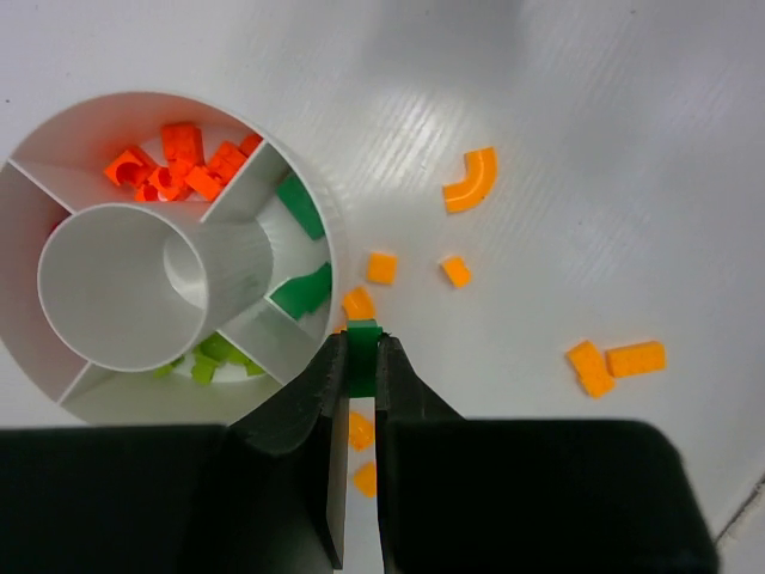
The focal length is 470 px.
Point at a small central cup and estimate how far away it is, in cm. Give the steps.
Location: (139, 280)
Edges: (39, 289), (268, 284)
Span in pixels = sqrt((268 - 39)^2 + (289 - 284)^2) = 229 px
Actual span: about 10.3 cm
Distance = focal length * actual span / span in pixels = 470 * 10.3 / 229 = 21.1 cm
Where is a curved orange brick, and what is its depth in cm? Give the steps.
Location: (466, 194)
Edges: (452, 212), (493, 148)
Span in pixels = sqrt((493 - 452)^2 + (212 - 148)^2) = 76 px
Actual span: about 4.2 cm
Distance = focal length * actual span / span in pixels = 470 * 4.2 / 76 = 26.0 cm
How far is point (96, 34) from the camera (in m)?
0.260
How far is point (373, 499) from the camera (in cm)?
5.2
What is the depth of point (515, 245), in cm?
28.0
